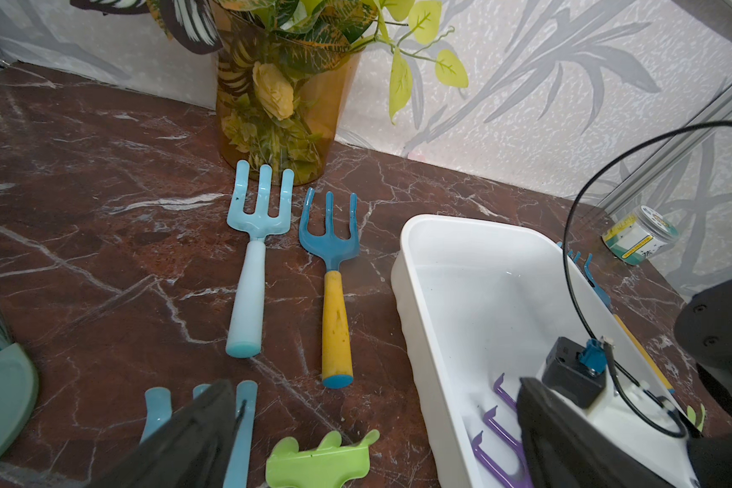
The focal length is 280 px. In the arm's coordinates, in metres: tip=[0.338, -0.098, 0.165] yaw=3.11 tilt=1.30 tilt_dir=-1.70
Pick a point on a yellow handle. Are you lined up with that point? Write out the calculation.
Yellow handle: pixel (338, 372)
Spot straight below the gripper: (298, 471)
Offset right in the picture ≈ 0.017 m
Offset up in the picture ≈ 0.058 m
Picture right, in the arm's axes = (cos(yaw), sin(yaw)) = (cos(3.11), sin(3.11)) = (-1.000, 0.032)
Picture up, in the arm's axes = (-sin(yaw), cos(yaw)) = (-0.032, -1.000)
Move = offset right × picture right + offset up × picture up = 0.017 × (-1.000, 0.032) + 0.058 × (-0.032, -1.000) = (-0.019, -0.057) m
Target = tip + move = (0.338, -0.098) + (-0.019, -0.057) = (0.319, -0.155) m
Distance to move = √((-0.019)² + (-0.057)²) = 0.060 m
Lined up (within 0.02 m)? 0.060 ≥ 0.02, so no
